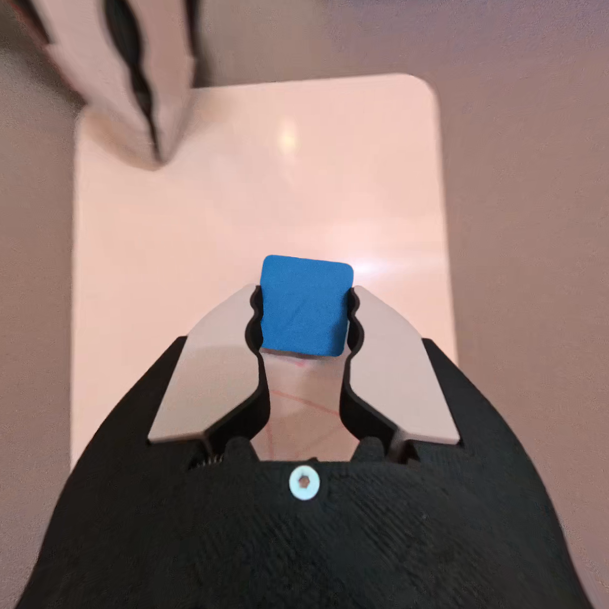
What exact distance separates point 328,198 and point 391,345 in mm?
108

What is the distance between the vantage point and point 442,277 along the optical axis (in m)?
0.155

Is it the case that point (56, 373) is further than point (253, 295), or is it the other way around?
point (56, 373)

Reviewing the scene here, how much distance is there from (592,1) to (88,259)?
36.3cm

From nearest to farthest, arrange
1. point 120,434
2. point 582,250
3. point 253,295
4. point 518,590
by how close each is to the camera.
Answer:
point 518,590 → point 120,434 → point 253,295 → point 582,250

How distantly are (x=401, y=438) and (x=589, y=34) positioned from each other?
280mm

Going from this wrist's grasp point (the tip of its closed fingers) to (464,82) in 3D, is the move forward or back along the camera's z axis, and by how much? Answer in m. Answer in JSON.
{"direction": "forward", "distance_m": 0.019}

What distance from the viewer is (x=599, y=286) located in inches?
6.00

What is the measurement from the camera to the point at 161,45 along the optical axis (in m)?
0.126

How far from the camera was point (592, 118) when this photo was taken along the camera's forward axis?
16.0 centimetres

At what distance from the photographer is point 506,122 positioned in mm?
161

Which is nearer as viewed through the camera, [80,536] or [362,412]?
[80,536]

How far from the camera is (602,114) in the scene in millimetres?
160

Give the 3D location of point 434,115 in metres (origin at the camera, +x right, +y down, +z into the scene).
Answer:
(0.083, -0.120, 0.162)

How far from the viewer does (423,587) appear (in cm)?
3.8

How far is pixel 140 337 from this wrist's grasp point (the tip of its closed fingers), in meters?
0.104

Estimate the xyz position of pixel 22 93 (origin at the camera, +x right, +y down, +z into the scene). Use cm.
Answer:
(-18.7, -14.0, 16.9)

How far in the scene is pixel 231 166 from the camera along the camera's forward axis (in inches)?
6.40

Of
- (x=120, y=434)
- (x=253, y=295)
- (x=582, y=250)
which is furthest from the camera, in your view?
(x=582, y=250)

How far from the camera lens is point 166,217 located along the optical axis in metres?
0.161

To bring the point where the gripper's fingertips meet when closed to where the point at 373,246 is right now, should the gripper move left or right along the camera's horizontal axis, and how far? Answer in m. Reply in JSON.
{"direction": "right", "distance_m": 0.042}

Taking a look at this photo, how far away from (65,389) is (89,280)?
6.7 cm

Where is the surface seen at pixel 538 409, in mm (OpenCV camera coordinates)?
(135, 61, 148)

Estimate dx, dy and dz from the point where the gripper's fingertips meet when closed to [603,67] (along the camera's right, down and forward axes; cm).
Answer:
(19.0, -14.4, 1.8)

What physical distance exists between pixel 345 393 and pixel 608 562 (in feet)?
0.675

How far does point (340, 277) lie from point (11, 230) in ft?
0.688

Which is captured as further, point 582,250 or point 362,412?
point 582,250
